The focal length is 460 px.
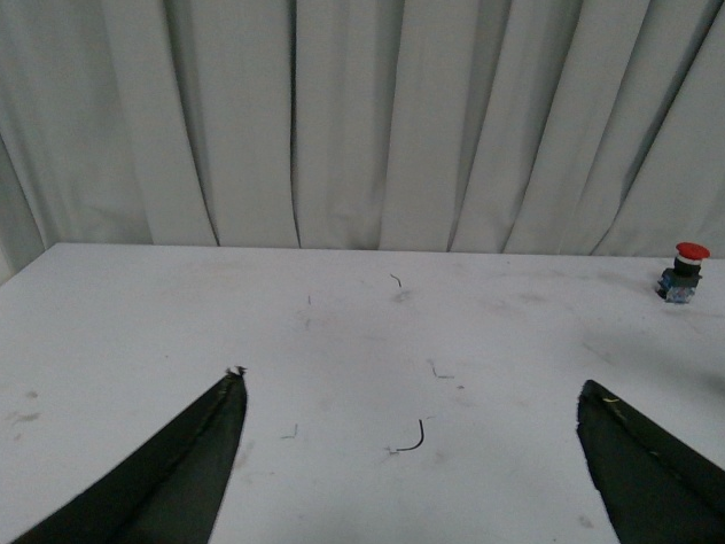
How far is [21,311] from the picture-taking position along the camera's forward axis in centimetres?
54.9

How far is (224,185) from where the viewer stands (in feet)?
2.062

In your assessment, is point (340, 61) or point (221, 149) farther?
point (221, 149)

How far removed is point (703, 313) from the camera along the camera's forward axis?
58.9 centimetres

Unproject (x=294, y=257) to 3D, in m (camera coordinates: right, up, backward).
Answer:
(-0.101, 0.021, -0.680)

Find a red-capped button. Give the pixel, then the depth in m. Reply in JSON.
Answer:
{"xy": [681, 273], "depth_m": 0.594}

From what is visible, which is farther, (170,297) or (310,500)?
(170,297)

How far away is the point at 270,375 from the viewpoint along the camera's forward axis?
46.9cm

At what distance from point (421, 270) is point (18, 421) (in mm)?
491

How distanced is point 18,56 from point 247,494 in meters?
0.562

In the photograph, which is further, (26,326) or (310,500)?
(26,326)

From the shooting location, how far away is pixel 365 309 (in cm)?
57.5

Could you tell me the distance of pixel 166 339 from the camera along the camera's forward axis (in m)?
0.514

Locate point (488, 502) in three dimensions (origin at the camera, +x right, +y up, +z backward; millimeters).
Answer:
(99, -180, -353)

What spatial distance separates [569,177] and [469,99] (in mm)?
178

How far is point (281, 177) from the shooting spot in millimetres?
619

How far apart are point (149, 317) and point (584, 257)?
632 millimetres

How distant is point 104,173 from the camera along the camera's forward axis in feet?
2.085
